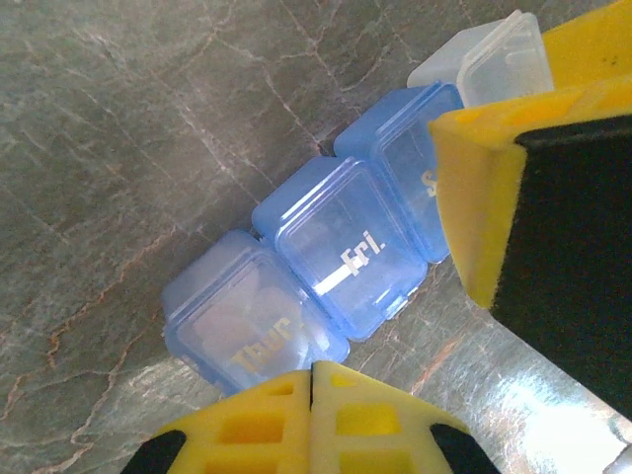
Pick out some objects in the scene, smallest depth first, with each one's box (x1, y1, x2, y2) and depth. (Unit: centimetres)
1. blue plastic pill organizer: [162, 231, 350, 394]; 8.1 cm
2. blue plastic pill organizer: [253, 157, 427, 341]; 8.4 cm

